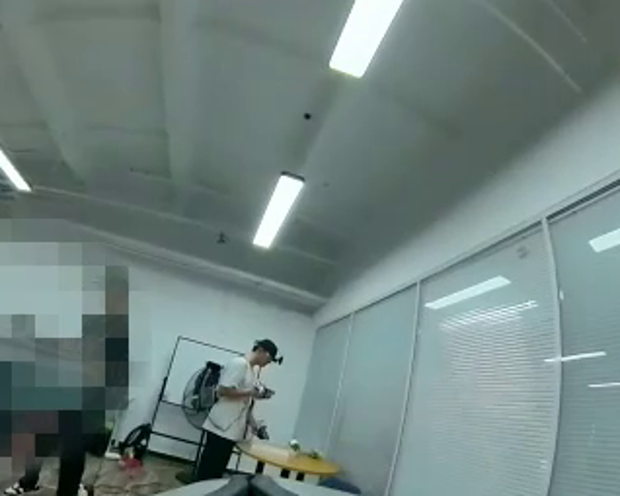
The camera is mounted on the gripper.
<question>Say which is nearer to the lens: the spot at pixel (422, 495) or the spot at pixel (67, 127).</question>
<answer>spot at pixel (422, 495)</answer>
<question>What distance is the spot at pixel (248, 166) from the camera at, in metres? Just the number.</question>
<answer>3.47</answer>
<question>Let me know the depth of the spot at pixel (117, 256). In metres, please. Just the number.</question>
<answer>3.72</answer>
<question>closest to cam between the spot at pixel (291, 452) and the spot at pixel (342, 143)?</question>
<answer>spot at pixel (291, 452)</answer>
